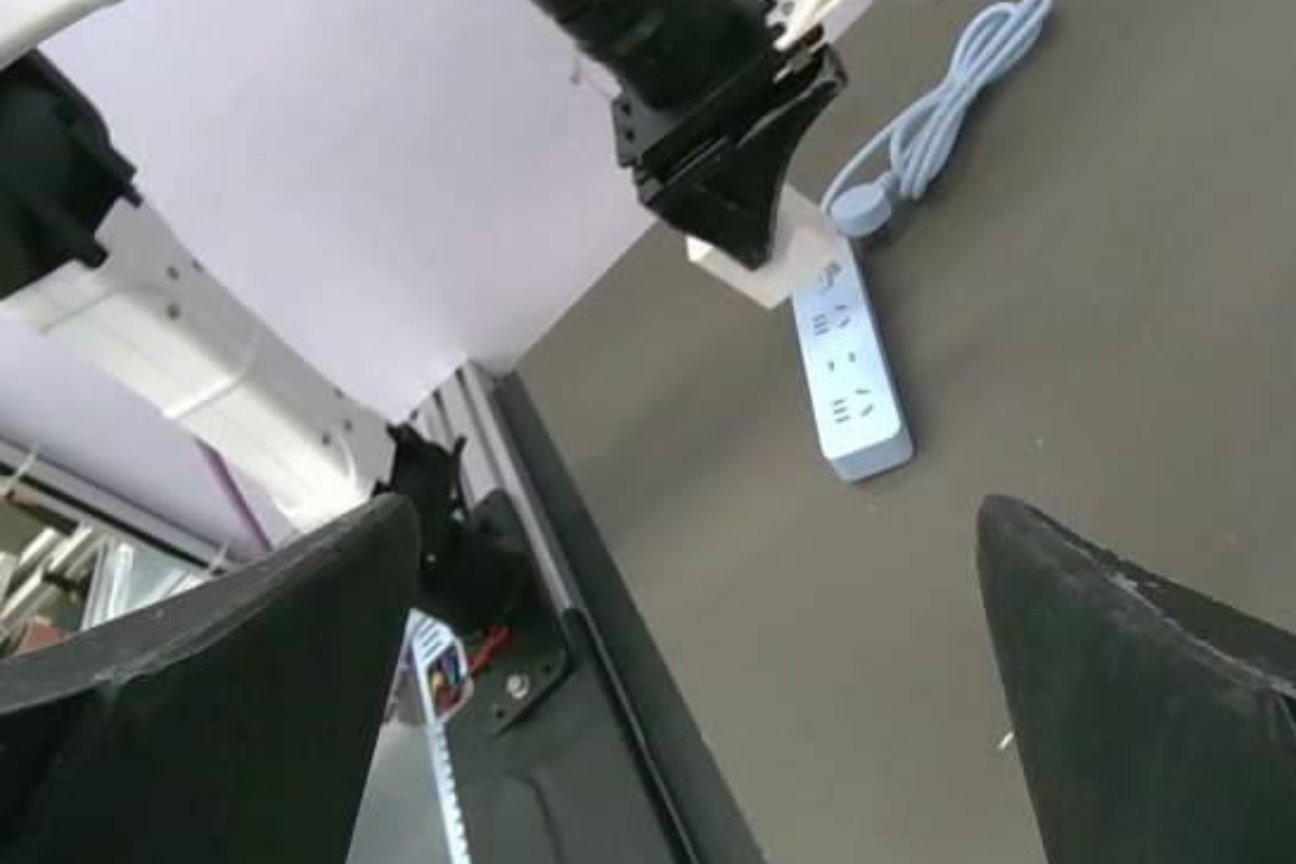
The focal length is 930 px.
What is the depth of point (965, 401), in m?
0.49
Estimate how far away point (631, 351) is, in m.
0.71
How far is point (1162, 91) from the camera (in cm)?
53.0
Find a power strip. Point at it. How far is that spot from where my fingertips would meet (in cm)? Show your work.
Where the fingertips would meet: at (696, 515), depth ≈ 14.9 cm
Power strip: at (858, 417), depth ≈ 49.0 cm
Ahead = object depth - fingertip depth = 49.0 - 14.9 = 34.1 cm
Right of the fingertips ≈ 7.7 cm
Down from the fingertips ≈ -0.5 cm
Straight-line distance = √(ahead² + right² + down²) = √(34.1² + 7.7² + (-0.5)²) = 35.0 cm
